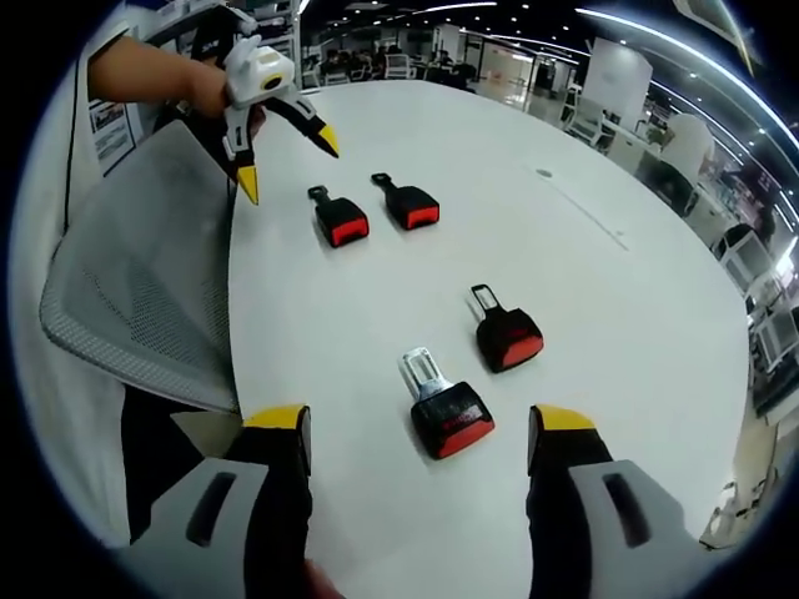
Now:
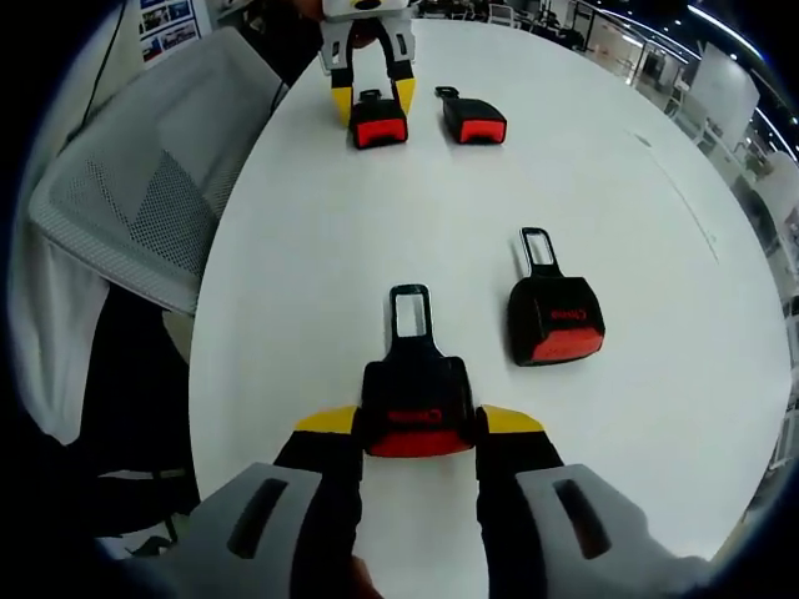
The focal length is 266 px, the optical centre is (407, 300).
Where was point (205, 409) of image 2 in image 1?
hidden
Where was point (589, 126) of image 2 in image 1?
[498, 173]
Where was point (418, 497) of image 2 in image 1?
[468, 475]
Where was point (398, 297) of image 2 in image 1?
[409, 360]
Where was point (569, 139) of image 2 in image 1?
[485, 194]
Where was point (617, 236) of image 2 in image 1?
[537, 265]
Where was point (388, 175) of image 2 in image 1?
[363, 267]
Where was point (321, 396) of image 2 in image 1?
[379, 434]
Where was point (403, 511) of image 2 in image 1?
[463, 488]
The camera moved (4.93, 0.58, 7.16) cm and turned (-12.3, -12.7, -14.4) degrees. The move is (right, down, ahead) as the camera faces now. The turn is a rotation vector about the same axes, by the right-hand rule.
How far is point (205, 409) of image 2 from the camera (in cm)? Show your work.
Same point in image 1: hidden, so can't triangulate
Estimated depth ≈ 12.6 cm
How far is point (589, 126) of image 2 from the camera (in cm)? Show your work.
Same point in image 1: (498, 173)
Lens distortion: too large to triangulate
Estimated depth ≈ 29.6 cm
